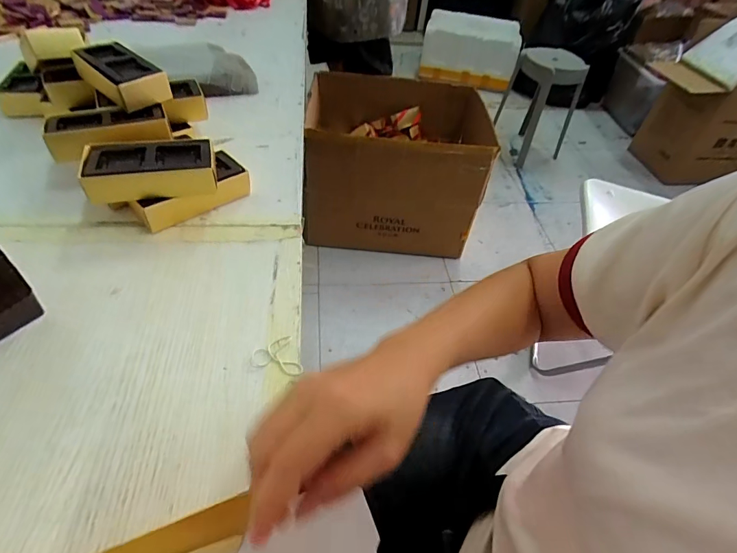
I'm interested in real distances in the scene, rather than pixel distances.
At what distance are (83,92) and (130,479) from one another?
0.456 metres

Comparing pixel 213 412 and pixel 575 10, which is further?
pixel 575 10

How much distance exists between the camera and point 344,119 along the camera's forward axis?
4.918ft

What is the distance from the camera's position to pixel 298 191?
0.485 meters

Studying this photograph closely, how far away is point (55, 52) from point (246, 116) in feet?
0.710

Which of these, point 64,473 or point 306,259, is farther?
point 306,259

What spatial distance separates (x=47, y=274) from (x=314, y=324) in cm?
86.7

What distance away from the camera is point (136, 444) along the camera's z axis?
0.278 meters

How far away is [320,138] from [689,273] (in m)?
0.997

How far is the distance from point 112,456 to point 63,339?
0.117 metres

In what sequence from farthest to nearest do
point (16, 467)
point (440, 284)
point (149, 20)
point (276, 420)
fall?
point (440, 284)
point (149, 20)
point (16, 467)
point (276, 420)

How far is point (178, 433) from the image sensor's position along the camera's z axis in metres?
0.284

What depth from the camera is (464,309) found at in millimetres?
329

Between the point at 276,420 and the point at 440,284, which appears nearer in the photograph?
the point at 276,420

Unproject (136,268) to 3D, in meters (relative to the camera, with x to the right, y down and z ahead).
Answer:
(-0.218, -0.007, 0.384)

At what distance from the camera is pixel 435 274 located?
1.403 metres

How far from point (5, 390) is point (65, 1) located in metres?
0.883

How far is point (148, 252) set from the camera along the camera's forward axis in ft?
1.305

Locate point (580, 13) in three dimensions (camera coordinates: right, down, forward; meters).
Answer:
(1.177, -1.464, 2.267)

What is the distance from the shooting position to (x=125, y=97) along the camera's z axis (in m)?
0.435

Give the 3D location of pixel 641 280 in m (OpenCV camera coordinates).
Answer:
(0.173, 0.002, 0.258)

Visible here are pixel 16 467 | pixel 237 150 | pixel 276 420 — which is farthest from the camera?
pixel 237 150

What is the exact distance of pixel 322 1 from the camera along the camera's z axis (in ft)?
3.983
